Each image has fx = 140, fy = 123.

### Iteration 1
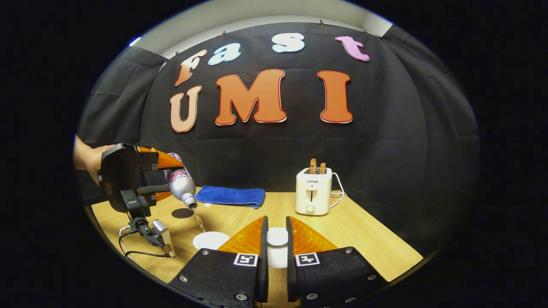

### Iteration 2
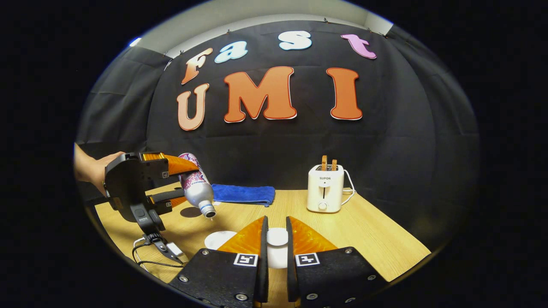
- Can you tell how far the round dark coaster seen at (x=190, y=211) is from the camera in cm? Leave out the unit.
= 42
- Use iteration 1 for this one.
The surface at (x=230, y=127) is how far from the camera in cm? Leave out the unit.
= 63
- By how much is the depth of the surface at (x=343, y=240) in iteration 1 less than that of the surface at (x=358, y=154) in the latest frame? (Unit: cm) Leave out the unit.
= 29
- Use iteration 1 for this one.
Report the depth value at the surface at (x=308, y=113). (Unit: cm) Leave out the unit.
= 56
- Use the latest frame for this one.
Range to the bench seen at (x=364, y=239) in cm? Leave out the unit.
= 22
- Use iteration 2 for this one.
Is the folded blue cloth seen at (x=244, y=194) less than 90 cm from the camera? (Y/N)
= Y.
